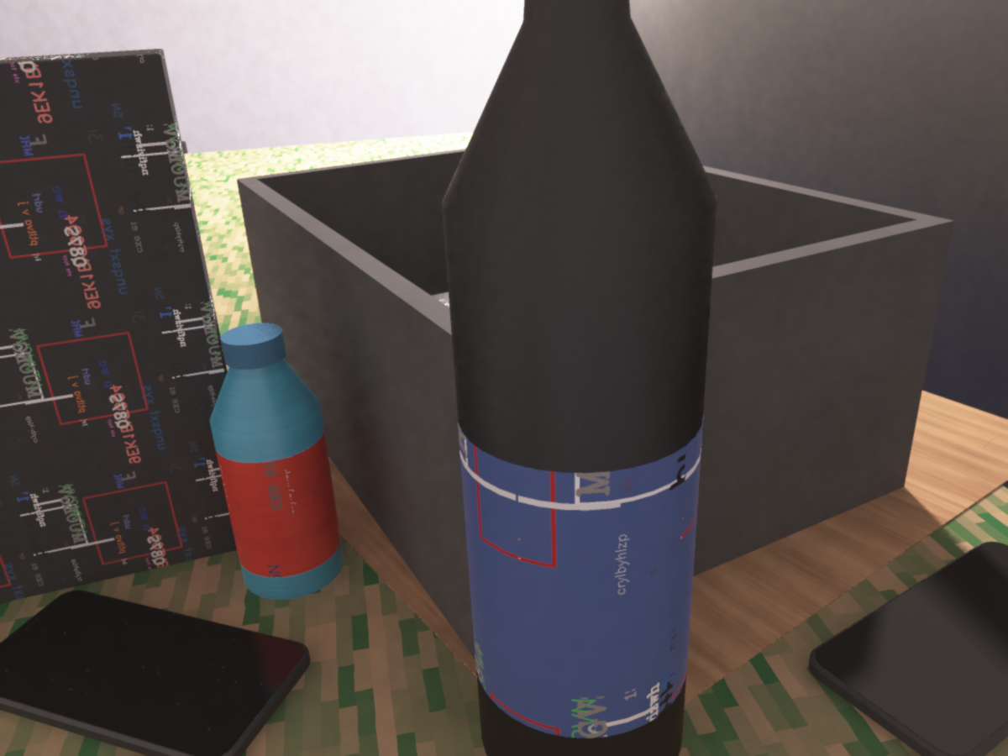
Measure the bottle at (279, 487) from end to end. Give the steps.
Physical span ≈ 15.0 cm
Opposite edges: (246, 324), (302, 595)
Span in pixels = sqrt((302 - 246)^2 + (595 - 324)^2) = 277 px
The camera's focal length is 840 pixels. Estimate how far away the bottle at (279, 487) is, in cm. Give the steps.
Depth = focal length * physical span / span in pixels = 840 * 15.0 / 277 = 45.5 cm
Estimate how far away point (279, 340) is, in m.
0.42
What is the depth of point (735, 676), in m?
0.39
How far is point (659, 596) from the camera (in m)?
0.29
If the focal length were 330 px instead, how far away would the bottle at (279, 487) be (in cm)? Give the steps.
Depth = focal length * physical span / span in pixels = 330 * 15.0 / 277 = 17.9 cm
